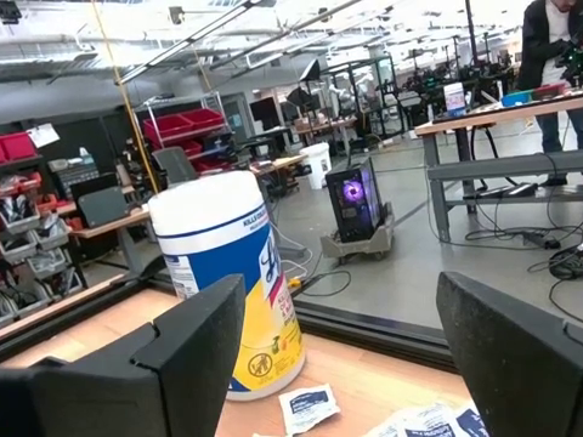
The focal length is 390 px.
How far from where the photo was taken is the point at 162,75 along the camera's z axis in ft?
14.600

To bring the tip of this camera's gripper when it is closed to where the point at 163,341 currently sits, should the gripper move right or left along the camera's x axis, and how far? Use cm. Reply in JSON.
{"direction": "left", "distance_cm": 3.5}

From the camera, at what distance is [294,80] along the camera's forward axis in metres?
5.020

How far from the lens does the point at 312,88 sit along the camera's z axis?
4.679m

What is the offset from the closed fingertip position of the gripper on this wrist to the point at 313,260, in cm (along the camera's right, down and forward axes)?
(15.5, 29.3, 282.2)

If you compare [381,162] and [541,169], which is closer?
[541,169]

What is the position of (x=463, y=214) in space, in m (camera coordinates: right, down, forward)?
(1.336, -0.033, 3.018)

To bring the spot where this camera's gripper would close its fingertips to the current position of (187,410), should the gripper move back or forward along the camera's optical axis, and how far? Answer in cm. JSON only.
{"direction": "back", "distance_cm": 4.1}

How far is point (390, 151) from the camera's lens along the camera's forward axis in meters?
4.820

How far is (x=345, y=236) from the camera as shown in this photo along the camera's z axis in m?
2.855

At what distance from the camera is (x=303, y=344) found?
17.03 inches

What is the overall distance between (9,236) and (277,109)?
325.6 cm

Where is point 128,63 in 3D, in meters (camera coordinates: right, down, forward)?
(-1.761, -1.671, 4.271)

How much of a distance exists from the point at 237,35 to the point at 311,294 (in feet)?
11.570

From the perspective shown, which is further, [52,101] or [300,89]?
[300,89]

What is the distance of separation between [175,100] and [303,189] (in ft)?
5.680

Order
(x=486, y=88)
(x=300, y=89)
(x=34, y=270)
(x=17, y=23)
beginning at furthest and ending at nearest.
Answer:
(x=300, y=89) > (x=17, y=23) > (x=486, y=88) > (x=34, y=270)

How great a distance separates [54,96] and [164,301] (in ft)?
13.383

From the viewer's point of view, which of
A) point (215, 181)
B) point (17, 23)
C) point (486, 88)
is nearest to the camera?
point (215, 181)

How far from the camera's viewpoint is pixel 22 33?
3469 mm

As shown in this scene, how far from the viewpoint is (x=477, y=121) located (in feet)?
6.133

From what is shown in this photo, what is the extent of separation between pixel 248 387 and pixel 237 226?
0.164 meters

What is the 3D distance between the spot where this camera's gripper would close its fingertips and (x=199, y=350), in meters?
0.047

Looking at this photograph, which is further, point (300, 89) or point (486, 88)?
point (300, 89)

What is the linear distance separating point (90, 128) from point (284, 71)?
2.397m

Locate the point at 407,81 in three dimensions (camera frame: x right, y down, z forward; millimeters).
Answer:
(1367, -1610, 4596)

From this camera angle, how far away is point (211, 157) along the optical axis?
12.423 ft
